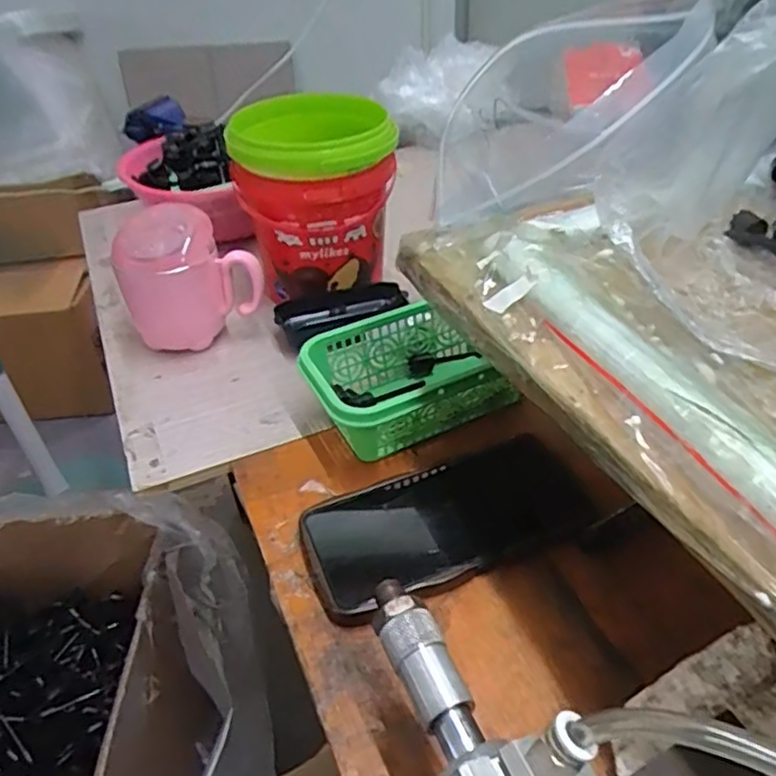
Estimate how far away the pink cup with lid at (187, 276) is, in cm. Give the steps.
Opposite edges: (115, 275), (263, 275)
Physical span ≈ 12.1 cm
Span in the image = 263 − 115 = 148 px
Focal length ≈ 640 px
Depth = focal length × physical span / span in the image = 640 × 12.1 / 148 = 52.3 cm
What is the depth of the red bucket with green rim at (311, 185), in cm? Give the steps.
Opposite edges: (307, 93), (307, 296)
Physical span ≈ 17.5 cm
Span in the image = 296 − 93 = 203 px
Depth = focal length × physical span / span in the image = 640 × 17.5 / 203 = 55.2 cm
